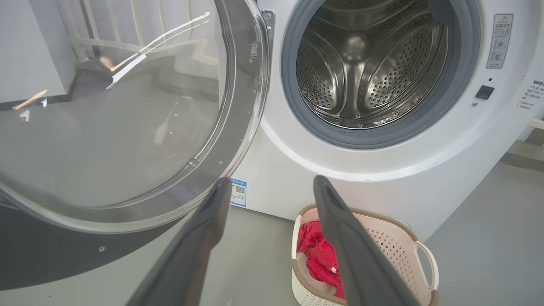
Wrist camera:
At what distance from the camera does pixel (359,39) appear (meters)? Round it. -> Maybe 0.65 m.
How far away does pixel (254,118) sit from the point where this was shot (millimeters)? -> Approximately 334 mm.
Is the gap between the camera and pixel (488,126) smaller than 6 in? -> No.
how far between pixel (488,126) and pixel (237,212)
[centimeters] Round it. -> roughly 63 cm
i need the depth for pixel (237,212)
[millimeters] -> Maybe 653 mm.
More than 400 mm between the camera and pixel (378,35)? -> Yes.
